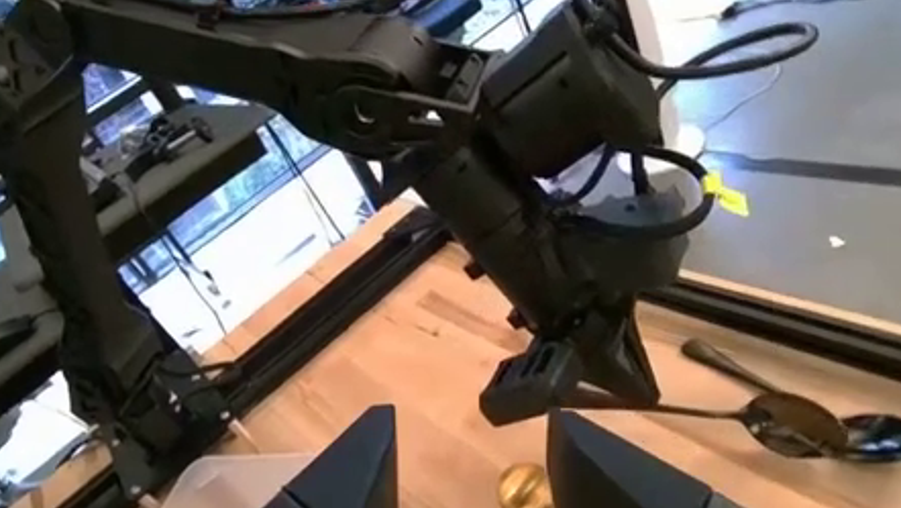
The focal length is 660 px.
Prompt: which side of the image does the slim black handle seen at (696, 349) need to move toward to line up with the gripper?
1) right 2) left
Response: 2

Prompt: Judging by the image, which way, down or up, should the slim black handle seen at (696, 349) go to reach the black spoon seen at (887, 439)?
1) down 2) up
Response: 1

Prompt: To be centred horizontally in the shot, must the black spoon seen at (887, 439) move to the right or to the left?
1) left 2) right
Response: 1

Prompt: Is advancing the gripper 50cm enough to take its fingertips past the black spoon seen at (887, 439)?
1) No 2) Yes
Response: 2

